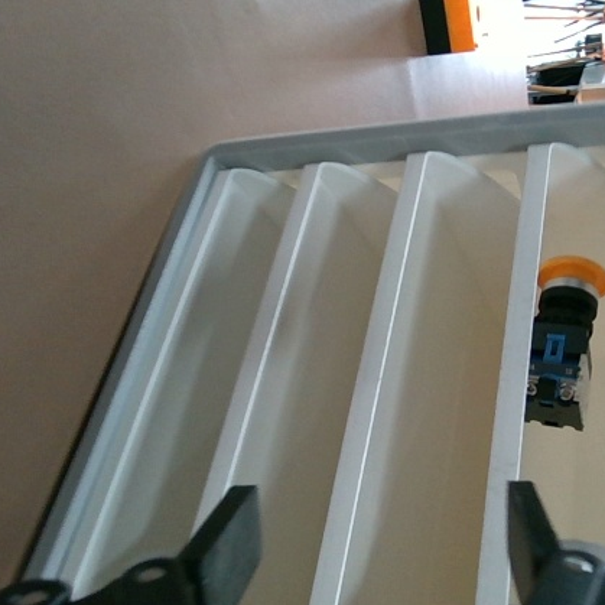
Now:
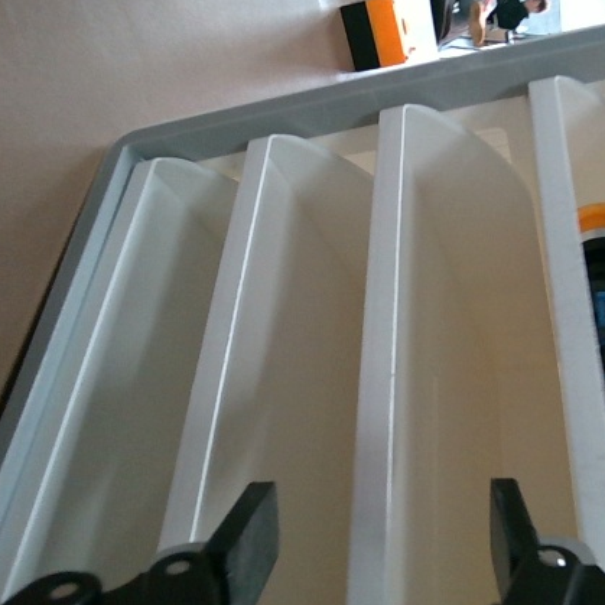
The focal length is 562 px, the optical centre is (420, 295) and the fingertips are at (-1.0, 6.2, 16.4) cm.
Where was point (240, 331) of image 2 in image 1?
[281, 323]
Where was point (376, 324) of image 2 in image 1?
[375, 336]
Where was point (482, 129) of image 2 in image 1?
[494, 170]
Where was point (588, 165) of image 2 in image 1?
[574, 215]
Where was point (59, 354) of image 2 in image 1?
[147, 337]
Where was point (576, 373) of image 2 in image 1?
[506, 400]
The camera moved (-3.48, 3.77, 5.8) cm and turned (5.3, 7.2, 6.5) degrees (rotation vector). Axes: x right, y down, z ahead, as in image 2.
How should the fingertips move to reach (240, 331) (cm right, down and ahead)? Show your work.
In image 1: (281, 323)
Lens distortion: small
Without the rotation = (281, 323) rotated by (-5.3, -7.2, -6.5) degrees = (209, 398)
Shift in y = 398 − 331 = 67 px
Pixels from centre = 398 − 295 = 103 px
Depth = (focal length × move down − pixels from centre × move ahead) ÷ shift = (562 × 3.77 − 103 × 5.8) ÷ 67 = (2118.74 − 597.4) ÷ 67 = 1521.34 ÷ 67 = 22.7 cm
Right of the camera = (x − centre x) × depth ÷ focal length = (240 − 420) × 22.7 ÷ 562 = -7.3 cm
Down from the camera = (y − centre y) × depth ÷ focal length = (331 − 295) × 22.7 ÷ 562 = 1.5 cm
Offset = (right, down, depth) − fingertips = (-7.3, 1.5, 22.7) − (-1.0, 6.2, 16.4) = (-6.3, -4.7, 6.3) cm
If I closed now, would that point be between the fingertips? no
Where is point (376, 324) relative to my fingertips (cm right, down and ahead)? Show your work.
In image 1: (375, 336)
Lens distortion: small
Without the rotation = (375, 336) rotated by (-5.3, -7.2, -6.5) degrees = (310, 399)
Shift in y = 399 − 324 = 75 px
Pixels from centre = 399 − 295 = 104 px
Depth = (focal length × move down − pixels from centre × move ahead) ÷ shift = (562 × 3.77 − 104 × 5.8) ÷ 75 = (2118.74 − 603.2) ÷ 75 = 1515.54 ÷ 75 = 20.2 cm
Right of the camera = (x − centre x) × depth ÷ focal length = (376 − 420) × 20.2 ÷ 562 = -1.6 cm
Down from the camera = (y − centre y) × depth ÷ focal length = (324 − 295) × 20.2 ÷ 562 = 1.0 cm
Offset = (right, down, depth) − fingertips = (-1.6, 1.0, 20.2) − (-1.0, 6.2, 16.4) = (-0.6, -5.2, 3.8) cm
If I closed now, would that point be between the fingertips? no
